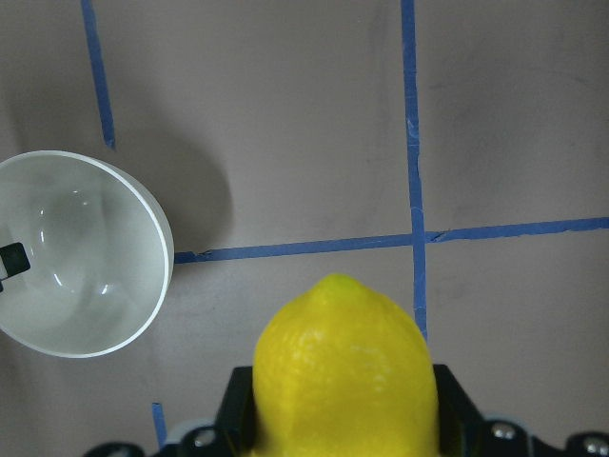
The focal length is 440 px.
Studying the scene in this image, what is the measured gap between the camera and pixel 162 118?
1.159ft

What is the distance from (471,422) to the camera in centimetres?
11.7

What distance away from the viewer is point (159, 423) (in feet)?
1.370

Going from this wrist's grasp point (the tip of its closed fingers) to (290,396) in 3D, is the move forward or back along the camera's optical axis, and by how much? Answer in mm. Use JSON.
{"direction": "back", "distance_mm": 27}

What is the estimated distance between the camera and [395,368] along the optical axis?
0.134 metres

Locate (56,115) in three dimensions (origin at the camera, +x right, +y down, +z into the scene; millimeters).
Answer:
(-202, -93, 357)

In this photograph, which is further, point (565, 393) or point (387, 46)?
point (565, 393)

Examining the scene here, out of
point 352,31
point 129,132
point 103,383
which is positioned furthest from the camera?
point 103,383

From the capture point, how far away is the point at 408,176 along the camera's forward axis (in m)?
0.356

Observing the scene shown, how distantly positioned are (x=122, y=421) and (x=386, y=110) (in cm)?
37.1

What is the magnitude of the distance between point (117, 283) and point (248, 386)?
0.284 m

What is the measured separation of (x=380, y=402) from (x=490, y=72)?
0.959ft

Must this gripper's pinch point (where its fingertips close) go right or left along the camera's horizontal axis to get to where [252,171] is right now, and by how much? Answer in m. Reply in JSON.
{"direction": "left", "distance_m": 0.055}

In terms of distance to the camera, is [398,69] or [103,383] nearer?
[398,69]

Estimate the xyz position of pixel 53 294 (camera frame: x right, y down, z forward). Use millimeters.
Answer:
(-215, 55, 376)

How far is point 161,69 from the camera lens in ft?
1.129

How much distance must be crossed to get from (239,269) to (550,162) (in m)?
0.268

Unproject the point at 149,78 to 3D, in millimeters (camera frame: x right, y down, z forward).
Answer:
(-122, -119, 346)

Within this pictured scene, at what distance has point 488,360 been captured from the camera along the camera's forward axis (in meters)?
0.391

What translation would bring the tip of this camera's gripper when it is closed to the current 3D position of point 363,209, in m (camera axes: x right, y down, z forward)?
(0.035, -0.074, 0.203)

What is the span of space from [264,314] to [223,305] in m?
0.037

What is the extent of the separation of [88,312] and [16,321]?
0.059 metres

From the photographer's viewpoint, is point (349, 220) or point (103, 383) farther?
point (103, 383)

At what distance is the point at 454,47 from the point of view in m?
0.333

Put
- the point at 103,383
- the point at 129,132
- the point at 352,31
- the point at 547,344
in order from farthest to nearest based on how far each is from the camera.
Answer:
the point at 103,383, the point at 547,344, the point at 129,132, the point at 352,31

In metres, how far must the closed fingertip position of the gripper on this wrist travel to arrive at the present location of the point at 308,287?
0.220

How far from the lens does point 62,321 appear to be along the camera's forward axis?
37.4 cm
